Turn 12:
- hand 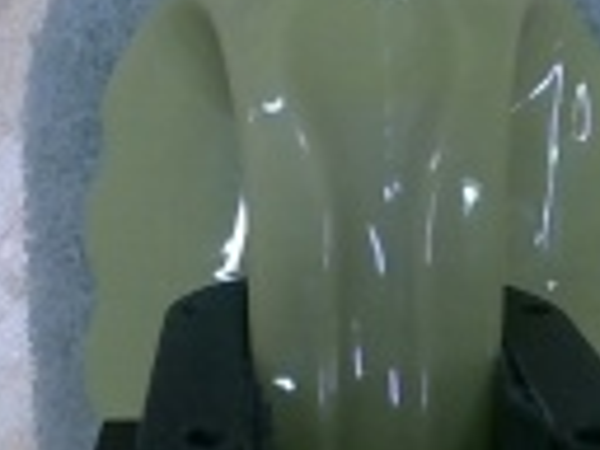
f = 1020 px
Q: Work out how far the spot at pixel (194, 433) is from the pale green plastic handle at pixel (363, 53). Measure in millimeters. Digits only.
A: 34
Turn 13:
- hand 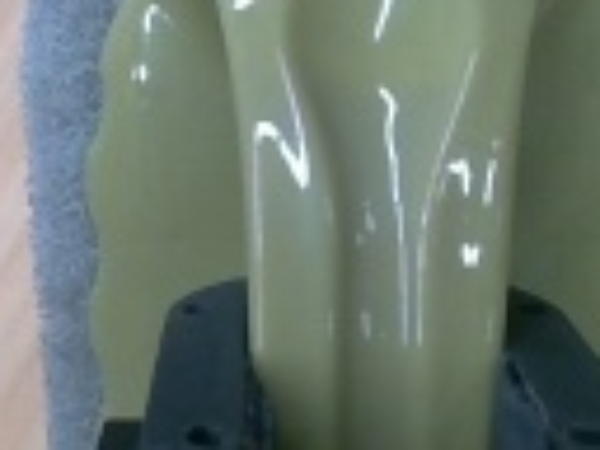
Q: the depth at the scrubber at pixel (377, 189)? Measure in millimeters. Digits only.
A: 87
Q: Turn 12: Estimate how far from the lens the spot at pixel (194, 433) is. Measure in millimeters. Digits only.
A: 77
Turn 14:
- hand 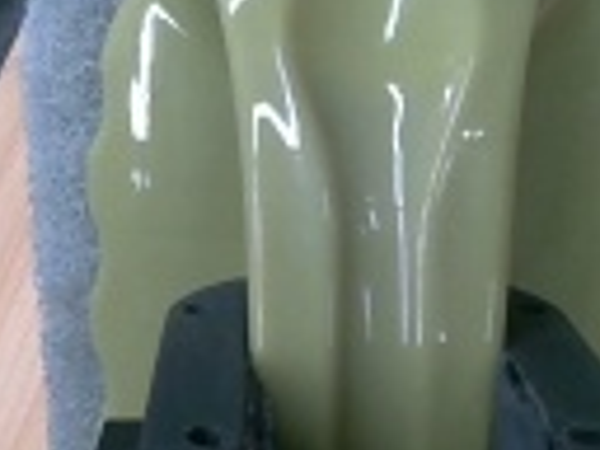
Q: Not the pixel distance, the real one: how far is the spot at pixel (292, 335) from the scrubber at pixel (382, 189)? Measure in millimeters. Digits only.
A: 14
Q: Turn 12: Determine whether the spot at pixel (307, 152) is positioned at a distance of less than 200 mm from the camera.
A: Yes.
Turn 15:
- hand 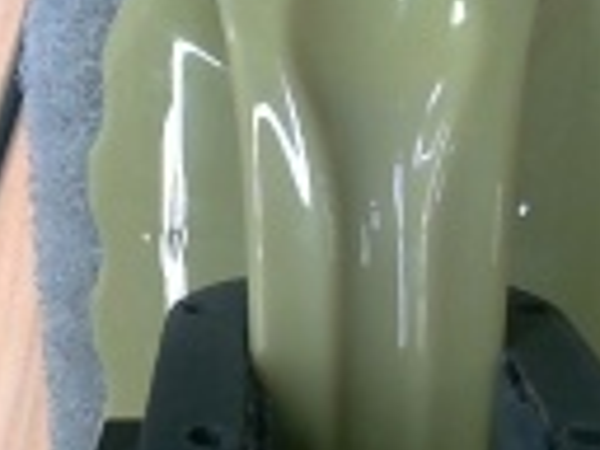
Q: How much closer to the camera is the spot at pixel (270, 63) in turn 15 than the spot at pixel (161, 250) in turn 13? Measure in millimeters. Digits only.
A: 25
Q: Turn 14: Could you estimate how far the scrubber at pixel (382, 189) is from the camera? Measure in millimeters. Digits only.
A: 86
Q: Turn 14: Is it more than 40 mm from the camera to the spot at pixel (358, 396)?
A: Yes.
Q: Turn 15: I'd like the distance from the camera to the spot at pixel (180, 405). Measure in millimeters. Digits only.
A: 80
